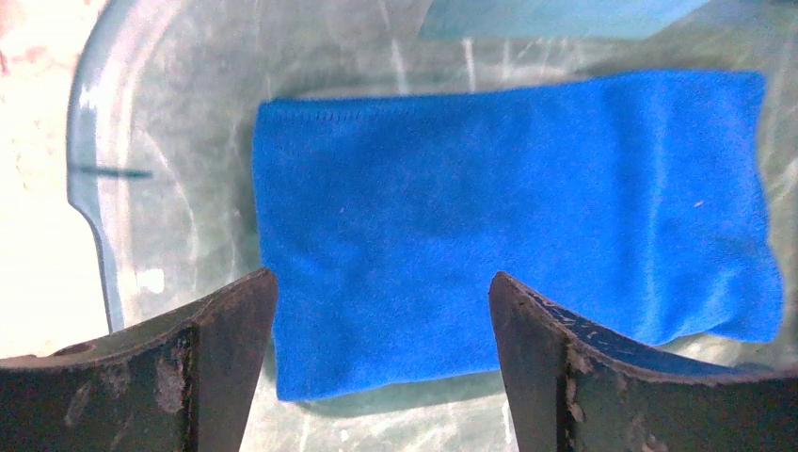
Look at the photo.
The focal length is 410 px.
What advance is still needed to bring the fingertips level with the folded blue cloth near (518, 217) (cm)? 6.7 cm
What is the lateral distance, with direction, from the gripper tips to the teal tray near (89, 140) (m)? 0.137 m left
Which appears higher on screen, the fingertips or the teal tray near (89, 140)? the teal tray near (89, 140)
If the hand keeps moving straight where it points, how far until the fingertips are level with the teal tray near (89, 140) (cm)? 6.7 cm
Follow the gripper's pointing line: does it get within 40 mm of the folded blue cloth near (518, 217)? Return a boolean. false
